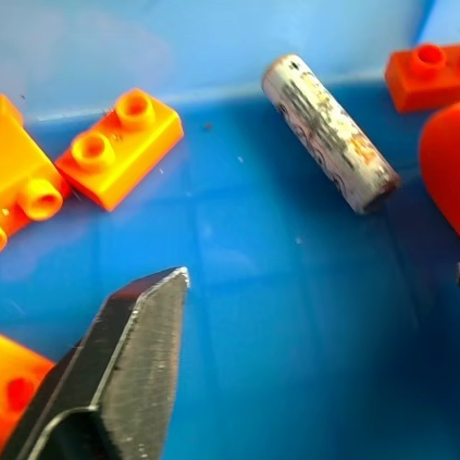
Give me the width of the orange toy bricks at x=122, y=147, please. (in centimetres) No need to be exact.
2 centimetres

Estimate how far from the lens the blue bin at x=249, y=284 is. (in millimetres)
109 millimetres

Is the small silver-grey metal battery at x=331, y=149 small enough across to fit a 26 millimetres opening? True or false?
true

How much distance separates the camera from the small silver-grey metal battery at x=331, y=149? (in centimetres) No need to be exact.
11 centimetres

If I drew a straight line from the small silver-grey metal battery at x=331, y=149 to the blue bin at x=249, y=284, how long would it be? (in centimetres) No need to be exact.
4 centimetres

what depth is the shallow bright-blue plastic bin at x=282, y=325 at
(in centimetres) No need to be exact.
11 centimetres

